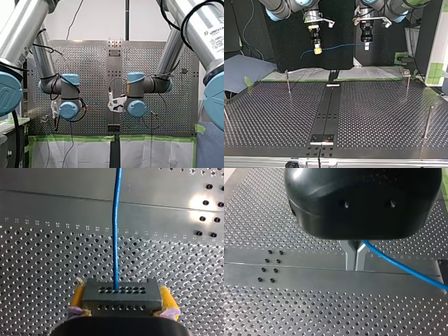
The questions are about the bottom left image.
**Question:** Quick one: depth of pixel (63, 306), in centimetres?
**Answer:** 50.2

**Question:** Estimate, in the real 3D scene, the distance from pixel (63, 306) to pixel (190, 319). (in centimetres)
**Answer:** 29.4

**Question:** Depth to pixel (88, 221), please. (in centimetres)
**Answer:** 44.7

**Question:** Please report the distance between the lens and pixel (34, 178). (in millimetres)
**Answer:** 427

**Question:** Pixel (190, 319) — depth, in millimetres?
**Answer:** 504

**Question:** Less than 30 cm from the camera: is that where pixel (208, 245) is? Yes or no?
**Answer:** no

